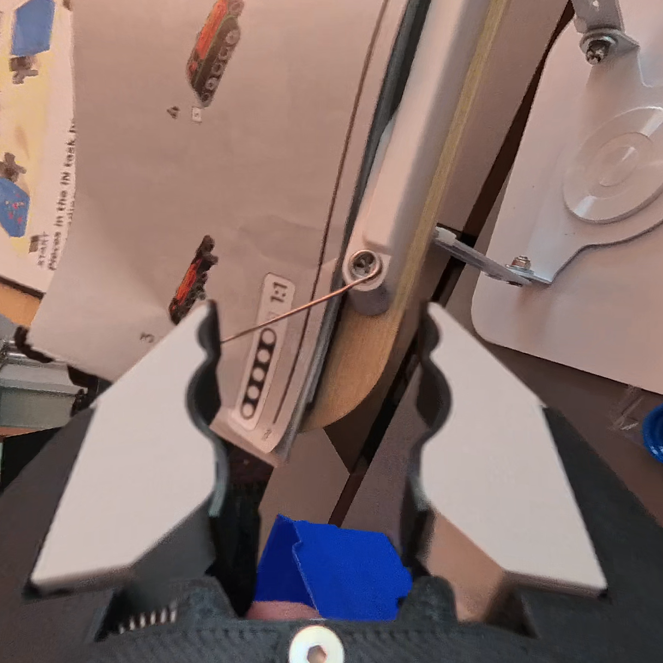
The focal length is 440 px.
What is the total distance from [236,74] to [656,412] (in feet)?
0.733

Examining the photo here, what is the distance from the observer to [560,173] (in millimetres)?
291

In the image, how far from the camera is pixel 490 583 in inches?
2.39

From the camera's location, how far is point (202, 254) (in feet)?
0.557

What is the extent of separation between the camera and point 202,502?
6.9cm

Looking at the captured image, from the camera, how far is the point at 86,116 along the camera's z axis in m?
0.171

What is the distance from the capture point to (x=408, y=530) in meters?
0.074

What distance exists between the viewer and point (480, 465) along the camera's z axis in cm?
7.7

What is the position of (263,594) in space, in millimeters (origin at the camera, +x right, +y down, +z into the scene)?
(-58, 223, 359)

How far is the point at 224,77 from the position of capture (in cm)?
14.8

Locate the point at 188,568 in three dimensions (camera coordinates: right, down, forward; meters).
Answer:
(-0.023, 0.038, 0.067)

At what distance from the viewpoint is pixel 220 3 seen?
14.5 centimetres

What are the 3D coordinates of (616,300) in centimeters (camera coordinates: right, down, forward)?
(15.6, -1.6, 24.6)
